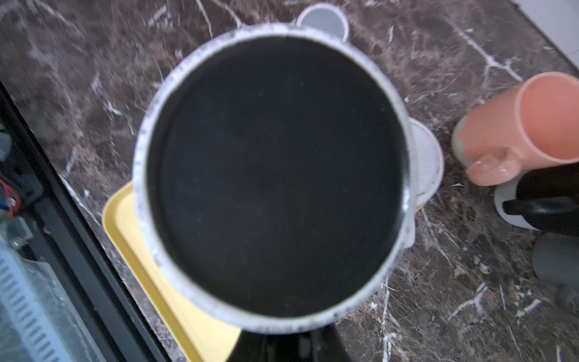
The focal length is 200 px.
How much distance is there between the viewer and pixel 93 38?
0.310 metres

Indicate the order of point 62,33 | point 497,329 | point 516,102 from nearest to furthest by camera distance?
point 516,102 → point 497,329 → point 62,33

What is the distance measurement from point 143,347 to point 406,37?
0.555 meters

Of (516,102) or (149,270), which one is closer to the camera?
(516,102)

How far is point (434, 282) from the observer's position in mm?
273

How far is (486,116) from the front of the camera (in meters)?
0.239

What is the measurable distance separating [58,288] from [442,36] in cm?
64.2

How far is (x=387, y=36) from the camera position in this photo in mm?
317

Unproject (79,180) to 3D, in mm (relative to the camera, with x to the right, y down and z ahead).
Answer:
(-294, 3, 283)

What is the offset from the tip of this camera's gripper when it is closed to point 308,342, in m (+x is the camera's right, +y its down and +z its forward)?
(0.007, -0.004, -0.033)

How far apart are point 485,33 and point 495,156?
224 mm

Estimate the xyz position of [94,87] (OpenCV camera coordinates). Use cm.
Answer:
(-28.9, -12.5, 30.0)

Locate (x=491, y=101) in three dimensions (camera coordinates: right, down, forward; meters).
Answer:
(0.246, -0.087, 0.246)

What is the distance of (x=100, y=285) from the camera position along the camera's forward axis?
0.265 metres

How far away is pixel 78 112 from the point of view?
0.969 ft

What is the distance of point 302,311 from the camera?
0.184ft

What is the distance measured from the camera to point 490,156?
0.237m

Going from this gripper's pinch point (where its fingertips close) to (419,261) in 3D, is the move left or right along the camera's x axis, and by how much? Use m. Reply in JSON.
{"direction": "right", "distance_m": 0.178}

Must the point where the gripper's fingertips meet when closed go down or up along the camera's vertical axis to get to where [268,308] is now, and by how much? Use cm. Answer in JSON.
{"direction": "up", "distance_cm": 1.7}

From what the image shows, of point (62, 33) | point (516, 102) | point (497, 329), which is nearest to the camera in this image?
point (516, 102)

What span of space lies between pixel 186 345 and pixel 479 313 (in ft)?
1.252

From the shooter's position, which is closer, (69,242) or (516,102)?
(516,102)

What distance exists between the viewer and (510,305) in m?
0.270

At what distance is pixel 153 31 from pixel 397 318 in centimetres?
52.3

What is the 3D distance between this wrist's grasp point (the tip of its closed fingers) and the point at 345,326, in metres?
0.227

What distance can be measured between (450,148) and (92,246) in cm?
51.6

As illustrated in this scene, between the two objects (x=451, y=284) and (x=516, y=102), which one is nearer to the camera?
(x=516, y=102)
